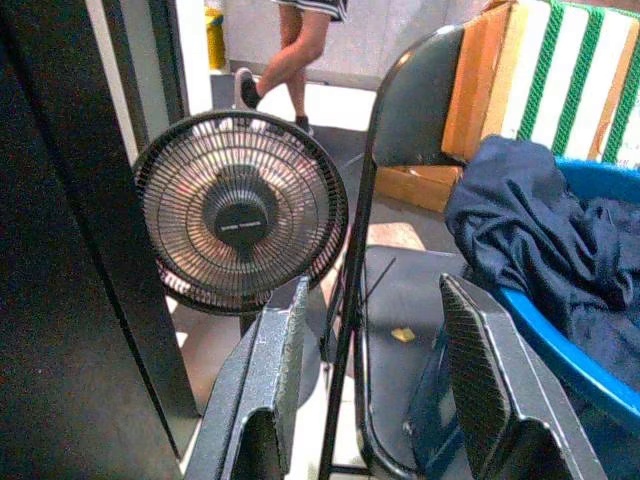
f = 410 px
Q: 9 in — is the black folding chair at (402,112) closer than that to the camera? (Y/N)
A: N
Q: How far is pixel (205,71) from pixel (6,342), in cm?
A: 95.2 cm
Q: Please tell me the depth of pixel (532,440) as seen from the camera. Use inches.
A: 2.6 in
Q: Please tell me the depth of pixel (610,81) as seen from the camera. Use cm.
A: 38.7 cm
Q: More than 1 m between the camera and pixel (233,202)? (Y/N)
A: N
